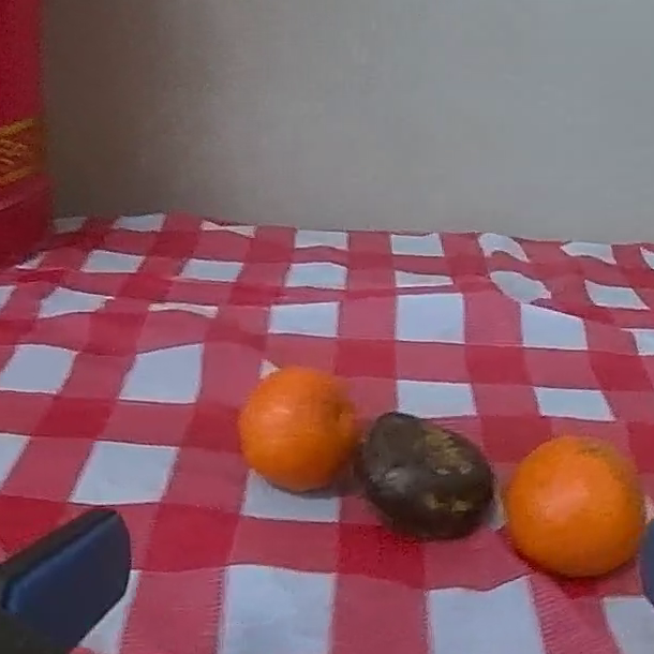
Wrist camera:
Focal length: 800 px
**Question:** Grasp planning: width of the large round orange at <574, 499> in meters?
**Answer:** 0.040

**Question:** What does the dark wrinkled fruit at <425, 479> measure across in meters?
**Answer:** 0.043

